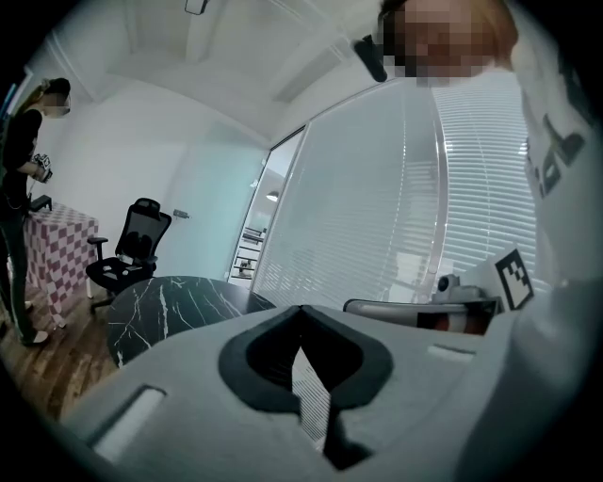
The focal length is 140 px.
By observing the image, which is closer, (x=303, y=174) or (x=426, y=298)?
(x=426, y=298)

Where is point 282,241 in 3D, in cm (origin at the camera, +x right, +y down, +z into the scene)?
(-15.8, 2.2, 106.3)

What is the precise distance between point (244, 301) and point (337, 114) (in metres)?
1.624

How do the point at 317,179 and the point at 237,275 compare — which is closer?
the point at 317,179

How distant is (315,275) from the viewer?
2.447ft

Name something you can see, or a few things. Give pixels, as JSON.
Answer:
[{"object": "checked cloth", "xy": [59, 248]}, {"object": "black office chair", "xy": [133, 248]}]

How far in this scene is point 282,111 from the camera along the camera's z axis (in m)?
2.107

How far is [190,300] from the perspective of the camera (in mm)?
533

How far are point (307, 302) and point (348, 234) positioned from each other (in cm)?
41.5

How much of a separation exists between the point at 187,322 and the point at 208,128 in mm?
2334

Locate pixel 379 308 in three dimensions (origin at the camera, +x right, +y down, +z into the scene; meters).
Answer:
(0.058, 0.054, 0.096)

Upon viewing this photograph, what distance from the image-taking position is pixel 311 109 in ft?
4.634

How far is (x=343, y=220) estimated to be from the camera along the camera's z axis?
2.342ft

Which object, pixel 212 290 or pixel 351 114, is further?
pixel 351 114

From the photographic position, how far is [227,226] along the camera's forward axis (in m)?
1.899

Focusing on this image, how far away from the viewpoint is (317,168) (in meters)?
1.002

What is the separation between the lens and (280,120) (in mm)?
2123

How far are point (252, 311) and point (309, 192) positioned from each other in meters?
0.835
